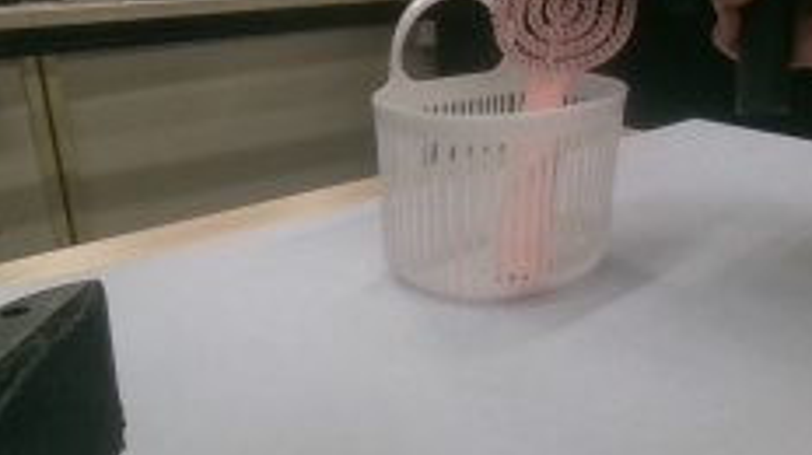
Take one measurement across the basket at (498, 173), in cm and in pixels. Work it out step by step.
Physical size ≈ 11.8 cm
Edge pixels: (375, 132), (614, 160)
Size in the image = √((614 − 375)² + (160 − 132)²) = 241 px
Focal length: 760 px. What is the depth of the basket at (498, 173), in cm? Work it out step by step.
Distance = focal length × physical size ÷ size in the image = 760 × 11.8 ÷ 241 = 37.2 cm
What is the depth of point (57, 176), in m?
1.42
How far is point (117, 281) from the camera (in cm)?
39.6
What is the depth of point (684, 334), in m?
0.34
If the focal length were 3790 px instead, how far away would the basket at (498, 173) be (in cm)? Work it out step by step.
Distance = focal length × physical size ÷ size in the image = 3790 × 11.8 ÷ 241 = 185.6 cm
